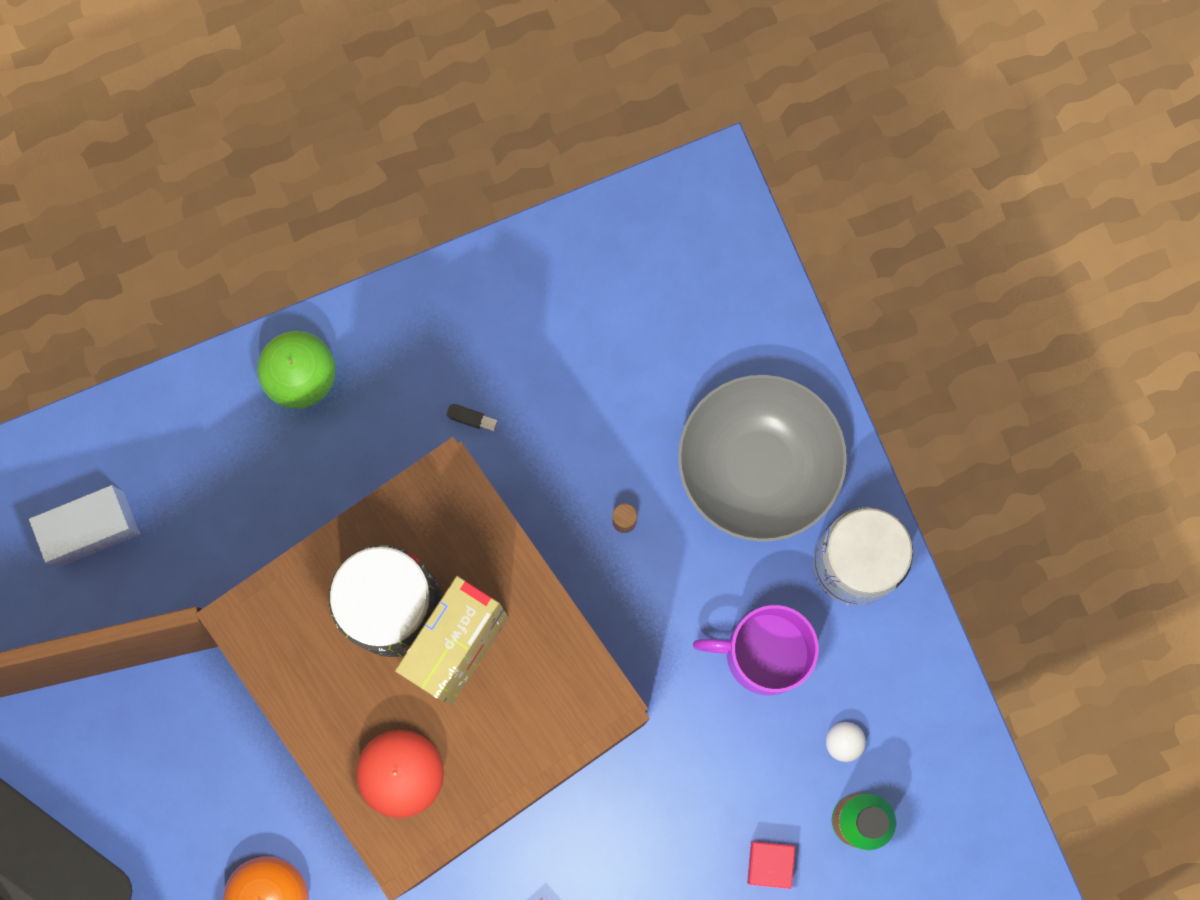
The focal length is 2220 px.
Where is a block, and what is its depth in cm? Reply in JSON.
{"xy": [771, 865], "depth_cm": 219.4}
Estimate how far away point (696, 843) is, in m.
2.24
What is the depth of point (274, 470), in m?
2.29
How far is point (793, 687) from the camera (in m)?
2.16
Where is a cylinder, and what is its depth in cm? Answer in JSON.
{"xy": [624, 518], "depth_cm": 223.4}
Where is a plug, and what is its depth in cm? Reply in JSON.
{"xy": [470, 417], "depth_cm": 228.9}
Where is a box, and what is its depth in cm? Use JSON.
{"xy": [453, 641], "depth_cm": 180.9}
